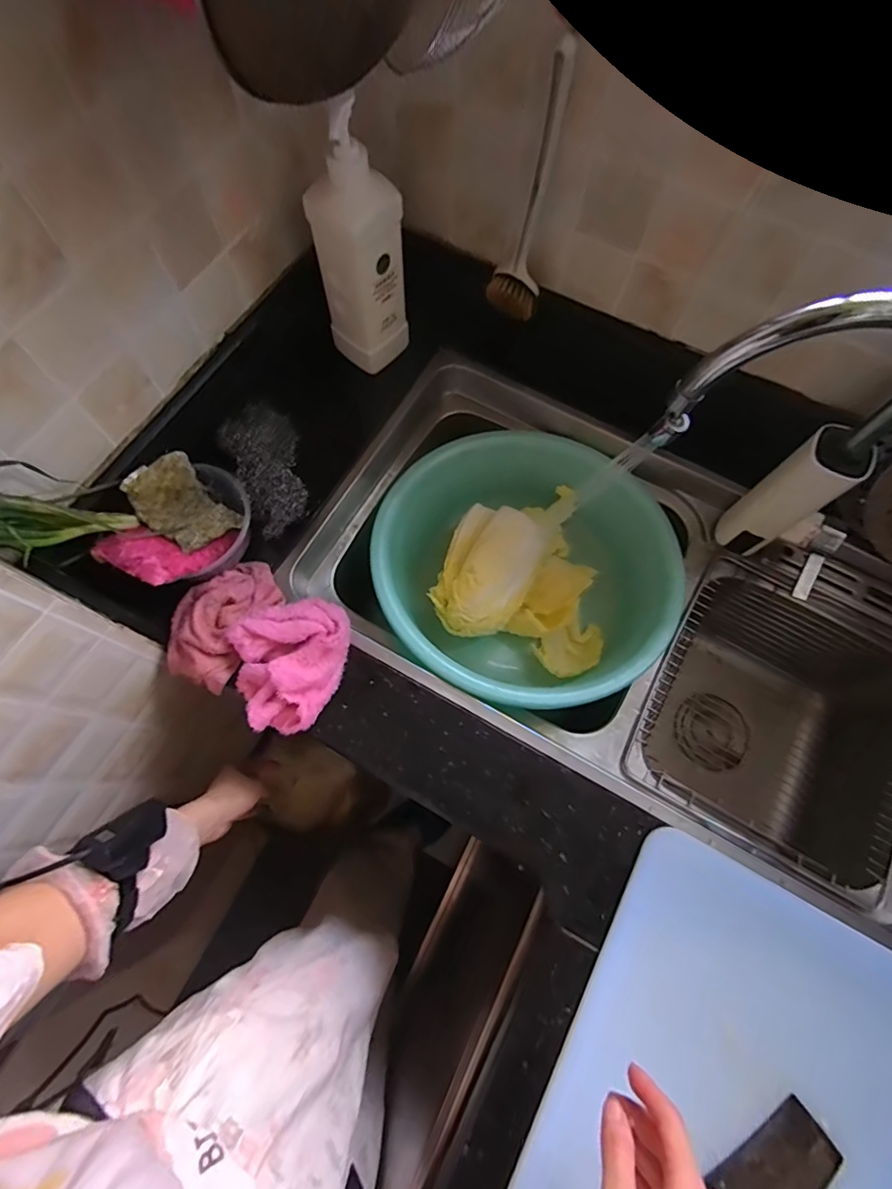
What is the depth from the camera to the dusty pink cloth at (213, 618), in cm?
57.3
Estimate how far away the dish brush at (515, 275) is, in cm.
52.1
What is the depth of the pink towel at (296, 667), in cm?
55.3
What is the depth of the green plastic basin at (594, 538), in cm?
68.4
